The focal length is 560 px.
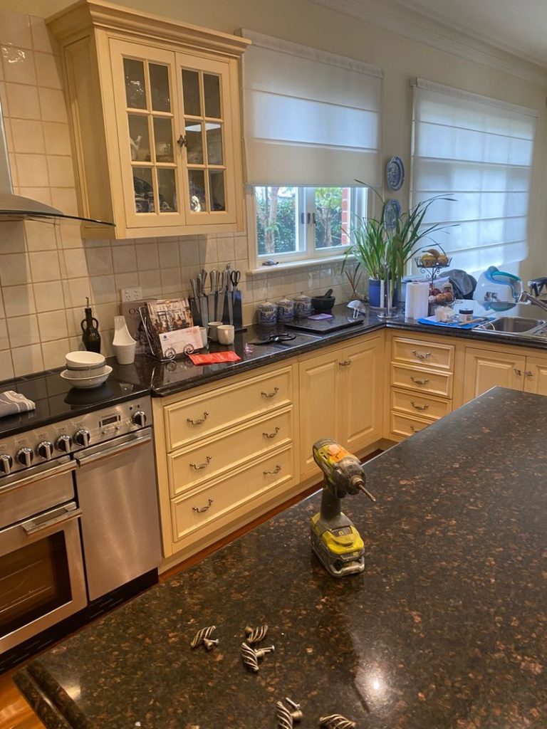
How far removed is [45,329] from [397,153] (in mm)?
2825

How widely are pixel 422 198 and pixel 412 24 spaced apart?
119cm

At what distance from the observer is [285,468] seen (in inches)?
114

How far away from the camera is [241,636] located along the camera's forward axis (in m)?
0.90

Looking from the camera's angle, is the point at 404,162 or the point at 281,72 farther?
the point at 404,162

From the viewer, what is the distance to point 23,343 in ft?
7.63

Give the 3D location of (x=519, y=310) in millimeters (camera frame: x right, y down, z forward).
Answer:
(1539, -341, 3496)

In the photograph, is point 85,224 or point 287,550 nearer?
point 287,550

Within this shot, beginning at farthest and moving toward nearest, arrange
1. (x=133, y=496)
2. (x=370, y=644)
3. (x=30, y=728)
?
(x=133, y=496)
(x=30, y=728)
(x=370, y=644)

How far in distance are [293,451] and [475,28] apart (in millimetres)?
3689

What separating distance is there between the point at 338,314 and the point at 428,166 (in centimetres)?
168

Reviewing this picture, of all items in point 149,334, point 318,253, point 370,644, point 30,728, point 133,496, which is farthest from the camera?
point 318,253

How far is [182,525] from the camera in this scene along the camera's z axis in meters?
2.43

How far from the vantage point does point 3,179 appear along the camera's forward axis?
189 cm

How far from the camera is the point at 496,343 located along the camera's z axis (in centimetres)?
293

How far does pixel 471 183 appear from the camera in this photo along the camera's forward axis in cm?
497

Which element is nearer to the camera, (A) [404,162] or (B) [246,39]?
(B) [246,39]

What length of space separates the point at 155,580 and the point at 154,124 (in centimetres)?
195

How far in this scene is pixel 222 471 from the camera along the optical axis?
100 inches

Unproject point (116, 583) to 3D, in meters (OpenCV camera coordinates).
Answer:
(-0.63, 0.87, 2.22)

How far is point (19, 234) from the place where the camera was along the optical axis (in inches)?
88.4

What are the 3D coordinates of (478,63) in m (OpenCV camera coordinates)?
(1.73, -2.55, 4.72)

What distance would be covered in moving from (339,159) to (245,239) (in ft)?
2.95
